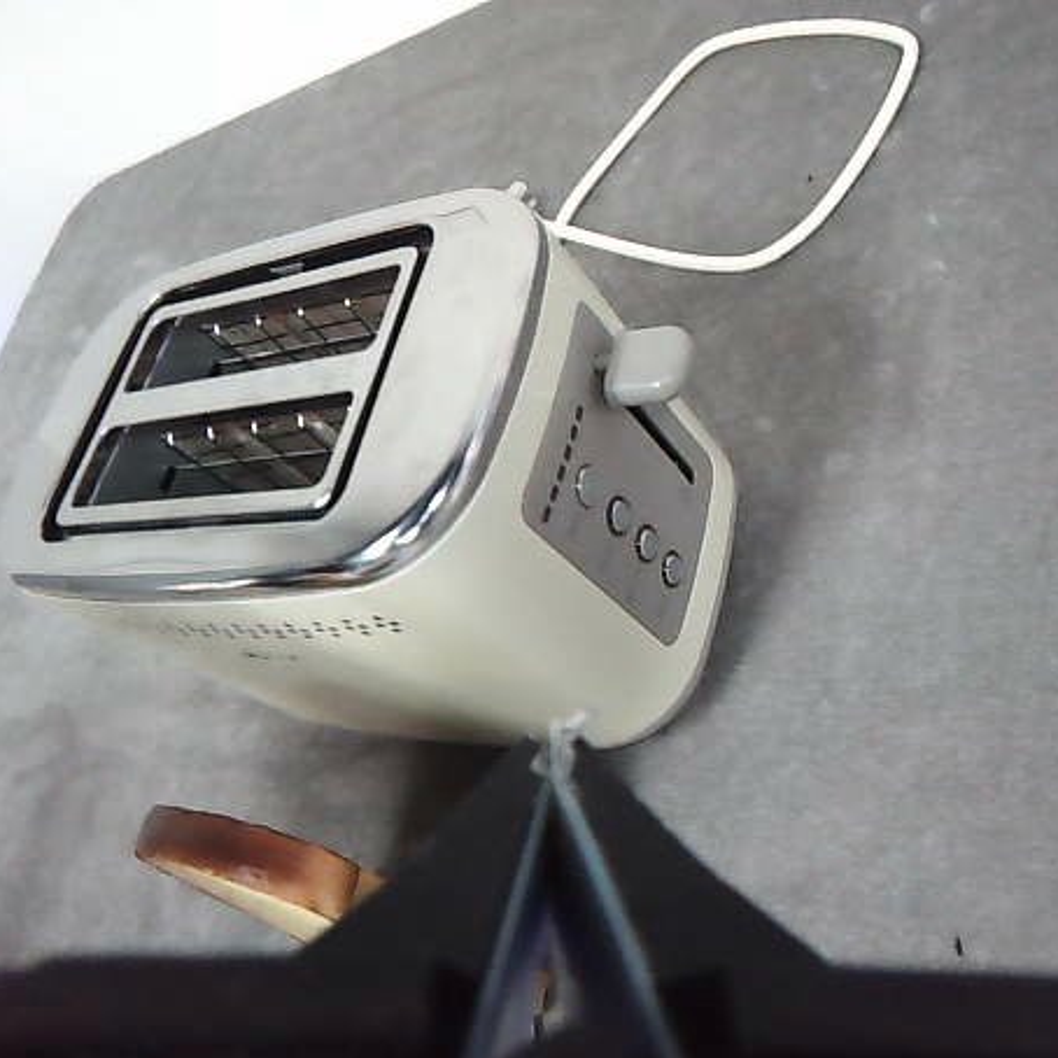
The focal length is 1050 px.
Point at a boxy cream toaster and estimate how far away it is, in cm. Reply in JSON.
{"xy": [432, 548], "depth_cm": 30.2}
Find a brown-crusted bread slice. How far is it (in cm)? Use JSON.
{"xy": [257, 863], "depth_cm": 34.3}
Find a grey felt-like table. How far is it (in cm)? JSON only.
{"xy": [1014, 607], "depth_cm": 38.4}
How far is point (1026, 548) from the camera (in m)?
0.391
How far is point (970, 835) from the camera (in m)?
0.358
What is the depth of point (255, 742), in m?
0.563
